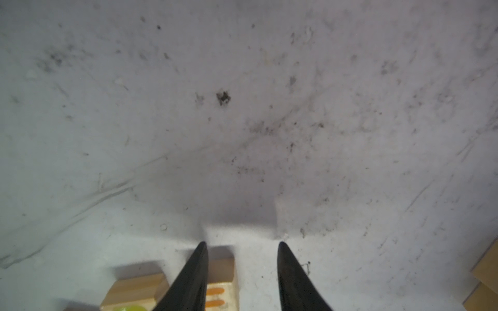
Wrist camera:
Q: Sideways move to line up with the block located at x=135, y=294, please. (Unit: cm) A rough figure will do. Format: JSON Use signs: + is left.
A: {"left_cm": 6}
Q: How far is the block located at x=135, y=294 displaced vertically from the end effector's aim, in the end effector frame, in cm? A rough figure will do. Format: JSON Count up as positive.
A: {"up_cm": -2}
